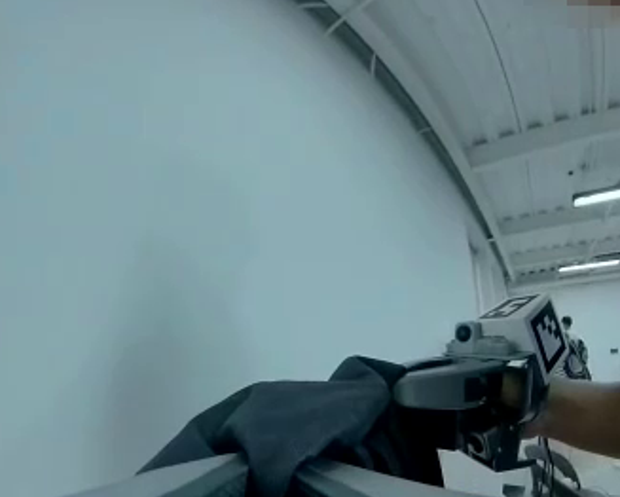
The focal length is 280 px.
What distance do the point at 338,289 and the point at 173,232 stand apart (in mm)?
473

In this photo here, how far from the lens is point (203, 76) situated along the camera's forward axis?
633 millimetres

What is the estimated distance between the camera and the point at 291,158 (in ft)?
2.60

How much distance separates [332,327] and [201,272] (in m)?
0.38

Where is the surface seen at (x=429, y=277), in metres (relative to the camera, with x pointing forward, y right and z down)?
(1.446, 0.610, 0.133)

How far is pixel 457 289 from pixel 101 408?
2.08m

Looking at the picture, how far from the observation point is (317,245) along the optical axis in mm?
771

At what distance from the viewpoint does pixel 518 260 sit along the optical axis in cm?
472.6

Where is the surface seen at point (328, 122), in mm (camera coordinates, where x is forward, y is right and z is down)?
(1035, 74, -451)

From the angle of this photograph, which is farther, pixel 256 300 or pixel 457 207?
pixel 457 207

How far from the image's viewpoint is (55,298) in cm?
28.4

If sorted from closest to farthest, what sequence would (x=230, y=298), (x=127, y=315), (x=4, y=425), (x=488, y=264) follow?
(x=4, y=425), (x=127, y=315), (x=230, y=298), (x=488, y=264)

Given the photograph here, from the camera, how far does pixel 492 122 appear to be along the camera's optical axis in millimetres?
2116

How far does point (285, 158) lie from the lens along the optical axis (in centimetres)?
77.3

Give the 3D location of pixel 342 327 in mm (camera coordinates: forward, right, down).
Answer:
(755, 90, 209)

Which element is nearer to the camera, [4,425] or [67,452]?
[4,425]

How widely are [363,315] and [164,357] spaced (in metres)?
0.61

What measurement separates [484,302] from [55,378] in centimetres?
429.8

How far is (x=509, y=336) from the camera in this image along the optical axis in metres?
0.24

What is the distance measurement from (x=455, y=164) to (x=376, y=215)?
5.386ft

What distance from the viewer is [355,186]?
1040 millimetres

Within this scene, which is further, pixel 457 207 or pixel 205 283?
pixel 457 207

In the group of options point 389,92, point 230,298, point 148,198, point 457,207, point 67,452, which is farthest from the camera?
point 457,207
